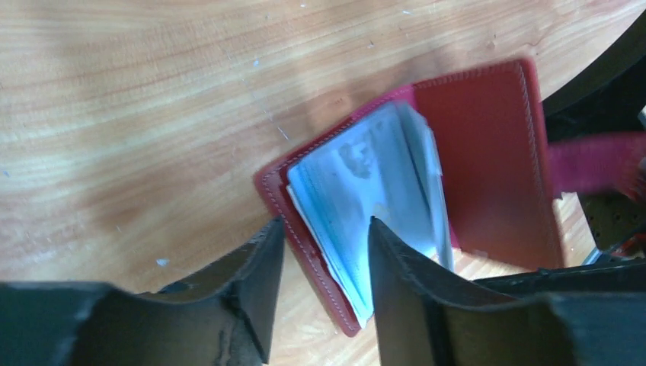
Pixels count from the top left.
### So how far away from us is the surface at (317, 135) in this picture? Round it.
6 inches

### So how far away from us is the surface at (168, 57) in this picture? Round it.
5 inches

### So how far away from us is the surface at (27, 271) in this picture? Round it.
4 inches

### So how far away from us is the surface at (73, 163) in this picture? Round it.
4 inches

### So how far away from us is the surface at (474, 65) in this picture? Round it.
9 inches

